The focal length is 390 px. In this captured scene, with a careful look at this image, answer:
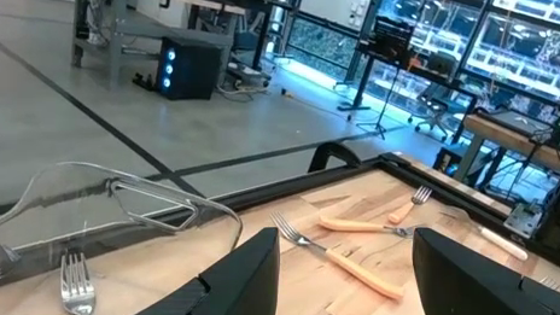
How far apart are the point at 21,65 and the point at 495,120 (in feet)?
10.508

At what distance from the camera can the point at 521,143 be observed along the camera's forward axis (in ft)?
5.657

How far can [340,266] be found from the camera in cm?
48.1

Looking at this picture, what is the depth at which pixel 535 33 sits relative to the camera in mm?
3667

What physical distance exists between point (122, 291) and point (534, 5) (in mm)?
4506

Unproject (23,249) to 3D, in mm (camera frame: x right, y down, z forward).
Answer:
(-217, 79, 344)

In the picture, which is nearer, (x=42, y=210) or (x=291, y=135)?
(x=42, y=210)

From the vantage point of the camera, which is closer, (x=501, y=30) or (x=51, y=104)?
(x=51, y=104)

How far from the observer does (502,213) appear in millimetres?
747

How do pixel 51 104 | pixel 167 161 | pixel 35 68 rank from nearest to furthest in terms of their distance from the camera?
1. pixel 167 161
2. pixel 51 104
3. pixel 35 68

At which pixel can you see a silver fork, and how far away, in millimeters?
(74,285), 348 millimeters

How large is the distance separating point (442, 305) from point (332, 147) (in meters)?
0.700

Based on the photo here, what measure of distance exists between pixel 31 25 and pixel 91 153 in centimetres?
273.7

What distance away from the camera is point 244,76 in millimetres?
3702

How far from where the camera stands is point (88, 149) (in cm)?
215.3

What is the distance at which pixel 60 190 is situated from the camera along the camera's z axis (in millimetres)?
346

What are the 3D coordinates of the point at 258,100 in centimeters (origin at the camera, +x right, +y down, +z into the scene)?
(-18.8, -52.6, 372.7)

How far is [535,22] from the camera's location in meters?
3.665
